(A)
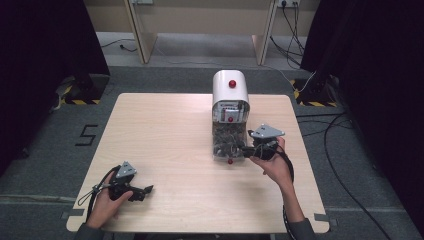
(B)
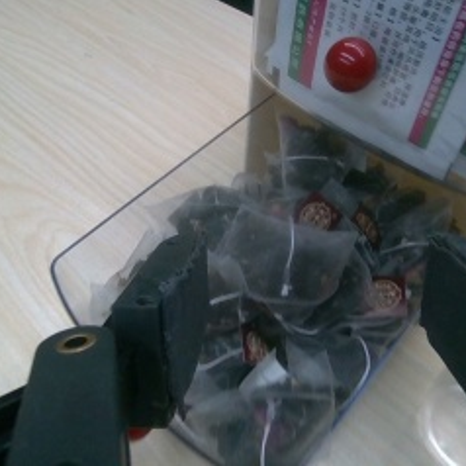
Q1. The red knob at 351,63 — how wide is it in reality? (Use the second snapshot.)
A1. I'd estimate 1.6cm.

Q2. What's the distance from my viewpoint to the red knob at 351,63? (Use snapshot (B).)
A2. Roughly 13.4cm from the viewpoint.

